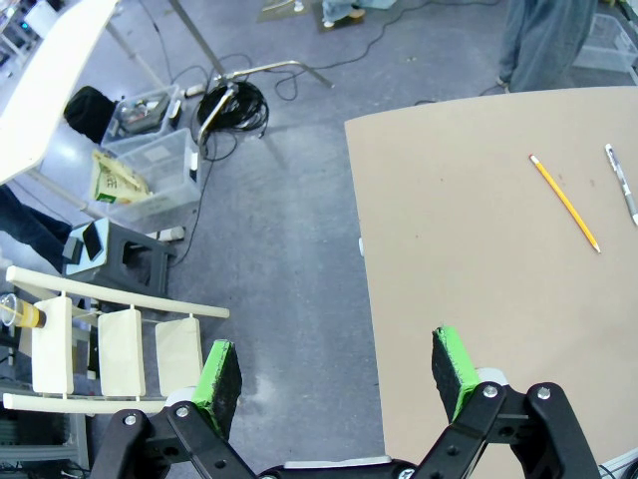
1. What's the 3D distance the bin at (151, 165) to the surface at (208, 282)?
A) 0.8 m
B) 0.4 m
A) 0.8 m
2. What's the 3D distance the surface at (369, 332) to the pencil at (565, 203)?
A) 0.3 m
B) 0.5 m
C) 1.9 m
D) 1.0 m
D) 1.0 m
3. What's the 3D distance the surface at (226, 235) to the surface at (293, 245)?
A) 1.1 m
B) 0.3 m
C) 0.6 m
B) 0.3 m
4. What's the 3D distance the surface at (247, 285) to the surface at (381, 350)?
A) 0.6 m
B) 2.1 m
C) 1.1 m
C) 1.1 m
